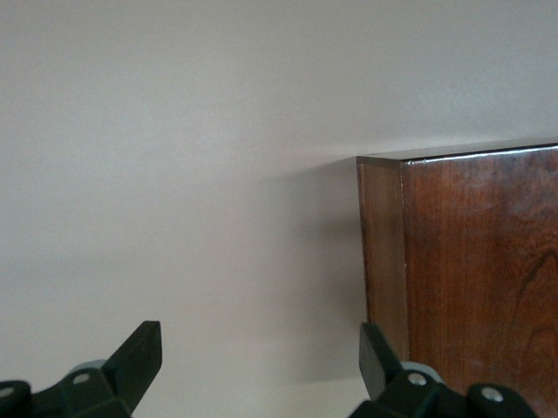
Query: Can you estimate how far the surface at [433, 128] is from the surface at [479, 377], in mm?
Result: About 364 mm apart.
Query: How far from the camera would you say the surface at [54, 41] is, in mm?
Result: About 523 mm.
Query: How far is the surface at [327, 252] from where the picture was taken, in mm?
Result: It's roughly 582 mm from the lens.
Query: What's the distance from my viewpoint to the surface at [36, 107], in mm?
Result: That's 541 mm.
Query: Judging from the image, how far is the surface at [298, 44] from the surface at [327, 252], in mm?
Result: The distance is about 339 mm.
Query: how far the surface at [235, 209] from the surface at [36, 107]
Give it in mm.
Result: About 360 mm.
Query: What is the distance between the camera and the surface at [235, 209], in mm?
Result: Roughly 570 mm from the viewpoint.
